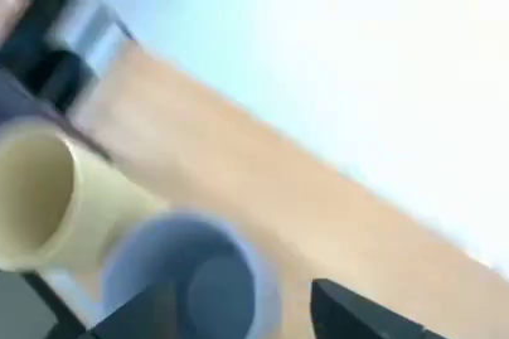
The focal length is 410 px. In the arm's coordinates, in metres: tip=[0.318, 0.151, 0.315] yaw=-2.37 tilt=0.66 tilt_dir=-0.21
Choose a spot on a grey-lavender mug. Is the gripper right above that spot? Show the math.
Grey-lavender mug: at (184, 247)
Where the gripper would land: (338, 297)
Offset right in the picture ≈ -0.082 m
Offset up in the picture ≈ 0.030 m
Picture right, in the arm's axes = (cos(yaw), sin(yaw)) = (cos(-2.37), sin(-2.37)) = (-0.717, -0.697)
Picture up, in the arm's axes = (-sin(yaw), cos(yaw)) = (0.697, -0.717)
Move = offset right × picture right + offset up × picture up = -0.082 × (-0.717, -0.697) + 0.030 × (0.697, -0.717) = (0.080, 0.036) m
New position = tip + move = (0.318, 0.151) + (0.080, 0.036) = (0.398, 0.187) m
Distance to move = √(0.080² + 0.036²) = 0.088 m
Lined up (within 0.02 m)? 0.088 ≥ 0.02, so no
